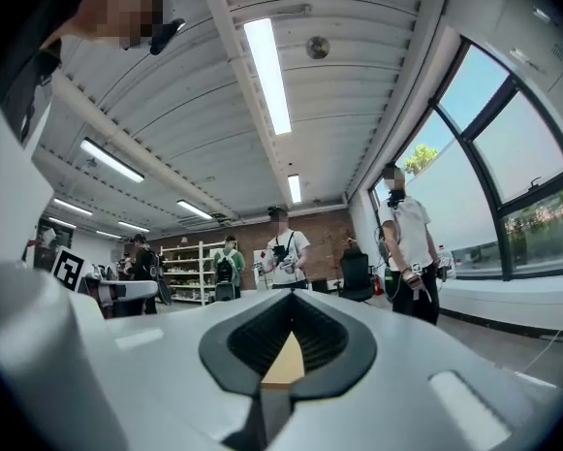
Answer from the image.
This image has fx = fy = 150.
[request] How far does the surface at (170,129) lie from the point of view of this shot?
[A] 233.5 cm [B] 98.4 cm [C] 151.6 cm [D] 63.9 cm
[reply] [C] 151.6 cm
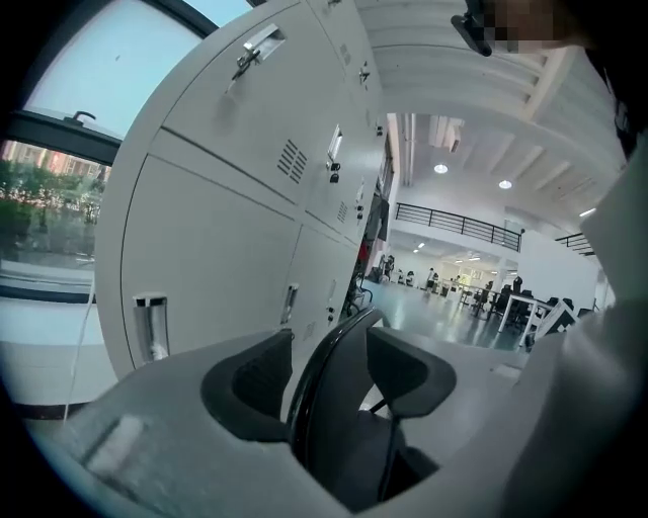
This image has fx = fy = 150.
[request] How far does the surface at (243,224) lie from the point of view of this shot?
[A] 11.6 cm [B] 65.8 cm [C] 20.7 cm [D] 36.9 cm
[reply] [C] 20.7 cm
